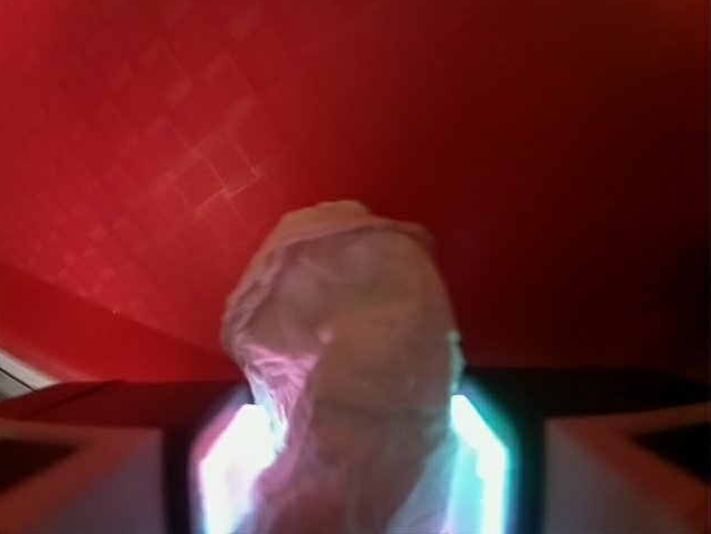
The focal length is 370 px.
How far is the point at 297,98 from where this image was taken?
0.211 ft

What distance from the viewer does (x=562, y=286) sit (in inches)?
2.76

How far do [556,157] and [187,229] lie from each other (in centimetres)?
7.6

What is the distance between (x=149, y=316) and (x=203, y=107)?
62mm

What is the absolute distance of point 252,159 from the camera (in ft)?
0.234

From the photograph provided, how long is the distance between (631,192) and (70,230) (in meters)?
0.127

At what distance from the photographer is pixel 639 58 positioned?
0.168 ft

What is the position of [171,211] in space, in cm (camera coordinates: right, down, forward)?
(-4.2, -1.3, 8.2)

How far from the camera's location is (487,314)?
0.076 metres

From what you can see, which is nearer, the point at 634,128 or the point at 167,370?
the point at 634,128

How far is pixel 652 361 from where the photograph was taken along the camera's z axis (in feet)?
0.239

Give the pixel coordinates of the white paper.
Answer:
(343,322)

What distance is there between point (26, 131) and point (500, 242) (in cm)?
11.3

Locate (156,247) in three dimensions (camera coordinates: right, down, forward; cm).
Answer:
(-4.9, -0.5, 8.8)

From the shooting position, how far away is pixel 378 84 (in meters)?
0.061

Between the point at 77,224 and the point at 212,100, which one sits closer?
the point at 212,100

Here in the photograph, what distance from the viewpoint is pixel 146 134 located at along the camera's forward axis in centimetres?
7.4
